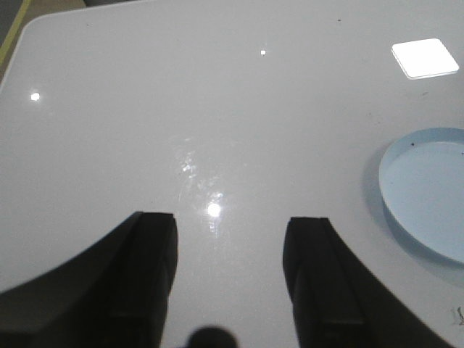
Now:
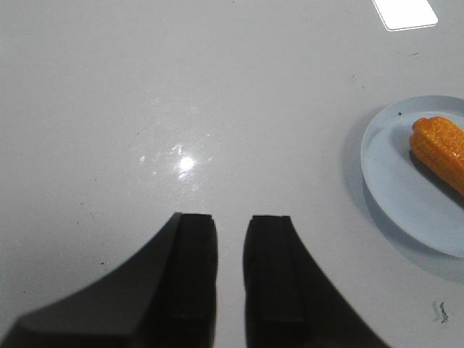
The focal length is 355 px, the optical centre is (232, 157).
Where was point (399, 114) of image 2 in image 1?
[412, 144]
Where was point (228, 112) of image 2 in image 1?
[260, 145]
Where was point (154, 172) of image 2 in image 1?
[199, 197]
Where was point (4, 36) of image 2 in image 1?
[72, 89]
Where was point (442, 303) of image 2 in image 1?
[459, 307]
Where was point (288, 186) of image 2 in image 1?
[316, 208]
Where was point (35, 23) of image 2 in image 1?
[97, 78]
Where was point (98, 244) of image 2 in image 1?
hidden
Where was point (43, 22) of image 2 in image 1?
[104, 77]
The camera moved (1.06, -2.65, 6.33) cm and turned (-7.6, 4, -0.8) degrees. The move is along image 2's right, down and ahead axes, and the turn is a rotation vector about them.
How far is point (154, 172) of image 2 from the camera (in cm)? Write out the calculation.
Match in image 1: (199, 197)
Lens distortion: small
Corrected for the turn = (199, 197) rotated by (7.6, -4, 0.8) degrees = (174, 149)
Parallax in y = 149 - 172 = -23 px
Pixels from centre = 149 - 157 = -8 px
Depth = (focal length · move down - pixels from centre · move ahead) / parallax = (355 · (-2.65) - (-8) · 6.33) / (-23) = (-940.75 - (-50.64)) / (-23) = -890.11 / (-23) = 38.7 cm
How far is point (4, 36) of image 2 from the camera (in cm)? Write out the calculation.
Match in image 1: (72, 89)
Lens distortion: small
Corrected for the turn = (72, 89) rotated by (7.6, -4, 0.8) degrees = (36, 33)
Parallax in x = 36 - 4 = 32 px
Pixels from centre = 36 - 232 = -196 px
Depth = (focal length · move right - pixels from centre · move ahead) / parallax = (355 · 1.06 - (-196) · 6.33) / 32 = (376.3 - (-1240.68)) / 32 = 1616.98 / 32 = 50.5 cm
